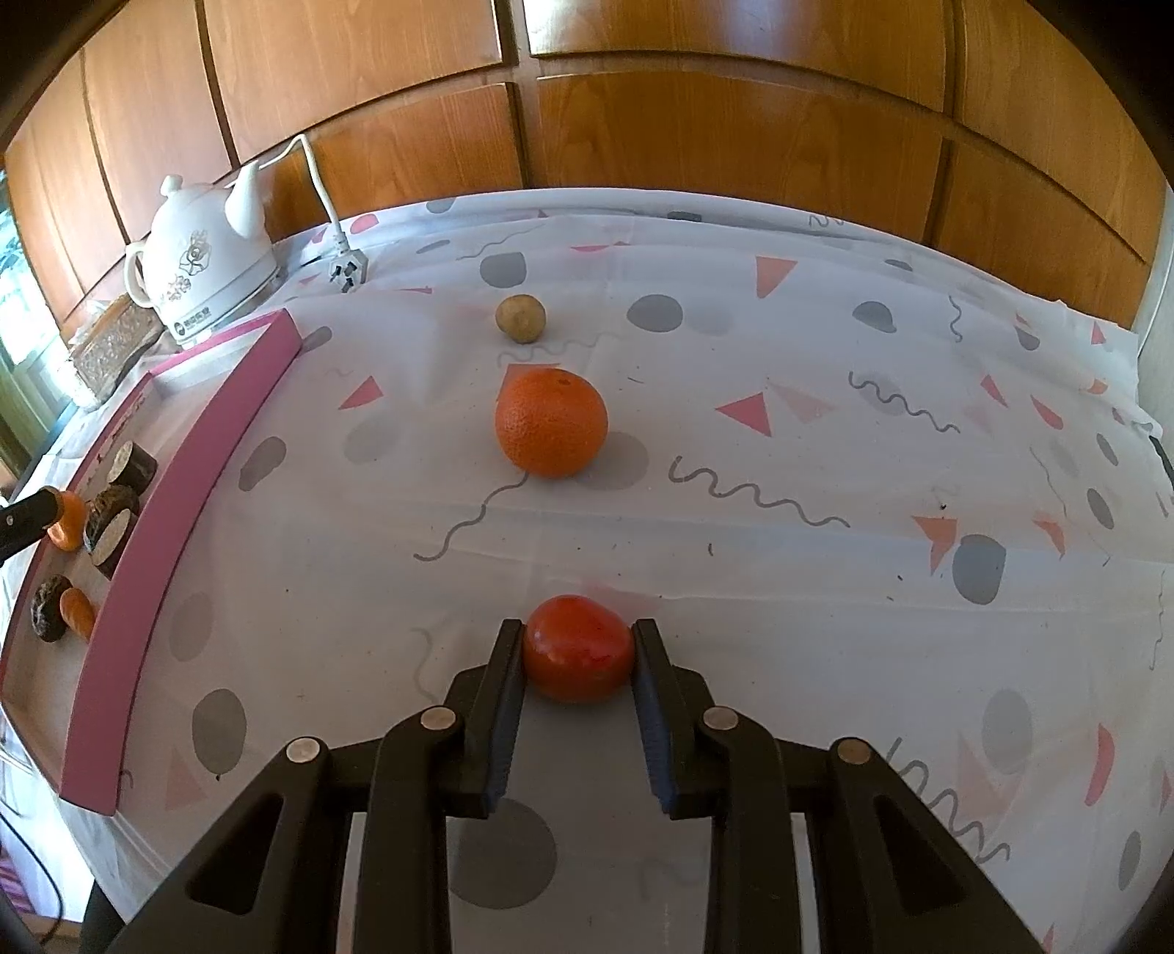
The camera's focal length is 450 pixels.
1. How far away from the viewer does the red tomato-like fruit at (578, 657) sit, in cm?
Around 10.1cm
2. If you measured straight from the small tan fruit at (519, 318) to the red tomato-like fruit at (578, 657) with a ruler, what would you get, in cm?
Around 17.0cm
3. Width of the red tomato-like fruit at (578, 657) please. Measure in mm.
Around 27mm
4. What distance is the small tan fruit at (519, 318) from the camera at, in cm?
Around 20.8cm
